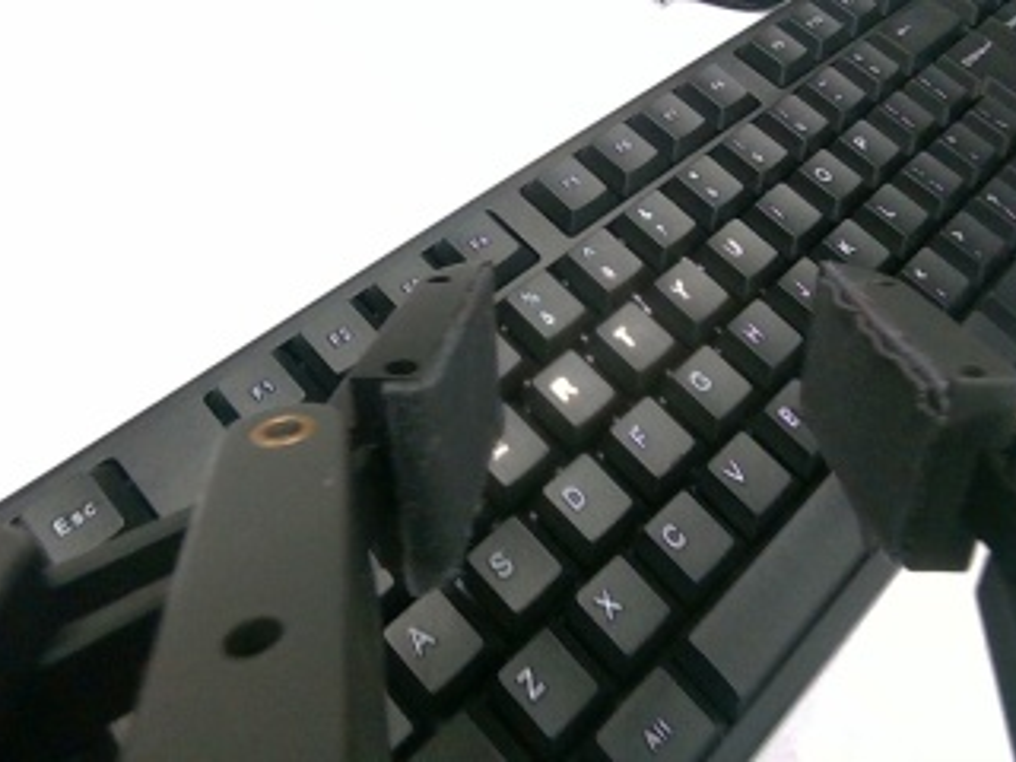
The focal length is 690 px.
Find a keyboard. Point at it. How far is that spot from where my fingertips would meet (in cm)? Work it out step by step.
Where the fingertips would meet: pixel (637, 351), depth ≈ 10.8 cm
Keyboard: pixel (954, 144), depth ≈ 19.3 cm
Ahead = object depth - fingertip depth = 19.3 - 10.8 = 8.5 cm
Right of the fingertips ≈ 9.3 cm
Down from the fingertips ≈ -6.2 cm
Distance = √(ahead² + right² + down²) = √(8.5² + 9.3² + (-6.2)²) = 14.0 cm
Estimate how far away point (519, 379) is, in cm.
14.7
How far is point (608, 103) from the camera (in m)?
0.22
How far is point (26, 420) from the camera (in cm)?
14.9
